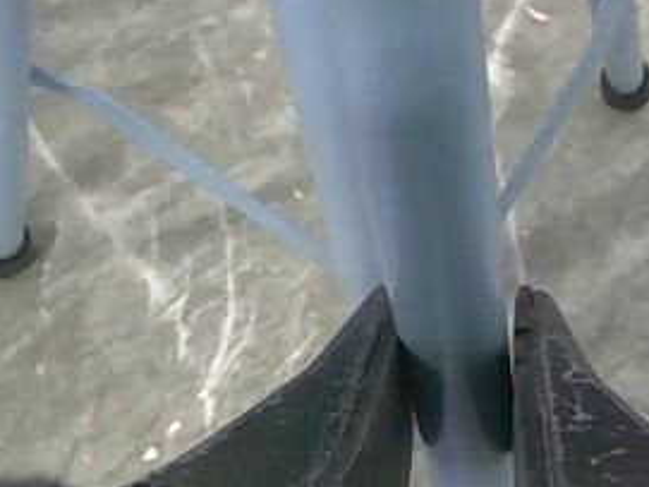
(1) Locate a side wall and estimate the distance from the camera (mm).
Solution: I can't see the side wall here.
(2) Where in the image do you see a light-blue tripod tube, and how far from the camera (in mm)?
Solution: (x=422, y=89), 90mm
